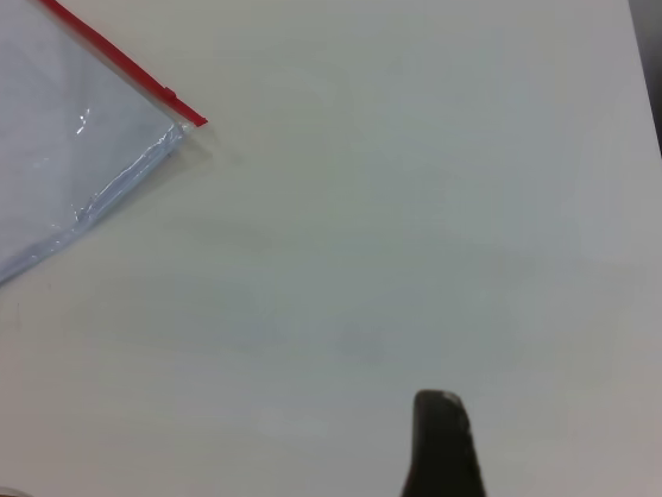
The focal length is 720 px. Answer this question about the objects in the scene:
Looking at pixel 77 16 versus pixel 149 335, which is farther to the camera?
pixel 77 16

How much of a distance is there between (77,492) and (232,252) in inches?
7.42

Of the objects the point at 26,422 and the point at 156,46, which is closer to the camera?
the point at 26,422

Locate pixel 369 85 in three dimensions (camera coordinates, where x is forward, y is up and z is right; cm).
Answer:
(62.2, 14.1, 3.3)

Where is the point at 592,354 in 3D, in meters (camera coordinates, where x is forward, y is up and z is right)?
(0.512, -0.074, 0.182)

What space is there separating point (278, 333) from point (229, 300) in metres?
0.043

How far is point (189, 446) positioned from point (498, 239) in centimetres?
27.1

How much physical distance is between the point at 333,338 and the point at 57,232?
21.5 cm

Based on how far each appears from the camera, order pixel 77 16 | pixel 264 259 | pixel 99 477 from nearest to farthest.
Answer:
pixel 99 477, pixel 264 259, pixel 77 16

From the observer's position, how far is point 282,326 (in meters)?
0.504

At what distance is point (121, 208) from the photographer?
0.541 metres

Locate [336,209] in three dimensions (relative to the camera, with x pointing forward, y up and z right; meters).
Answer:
(0.556, 0.030, 0.005)

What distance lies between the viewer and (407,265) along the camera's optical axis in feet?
1.759

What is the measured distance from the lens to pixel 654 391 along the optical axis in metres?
0.502

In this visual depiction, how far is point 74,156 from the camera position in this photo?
560mm

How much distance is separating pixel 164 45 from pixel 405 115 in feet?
0.714

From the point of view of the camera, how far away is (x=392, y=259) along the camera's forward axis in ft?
1.763

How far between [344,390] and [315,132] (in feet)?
0.720

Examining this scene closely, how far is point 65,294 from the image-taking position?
50.3 cm

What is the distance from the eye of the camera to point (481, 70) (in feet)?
2.101

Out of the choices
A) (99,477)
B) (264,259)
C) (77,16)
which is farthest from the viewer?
(77,16)

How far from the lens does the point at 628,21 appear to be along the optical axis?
687 mm

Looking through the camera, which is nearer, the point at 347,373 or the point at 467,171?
the point at 347,373
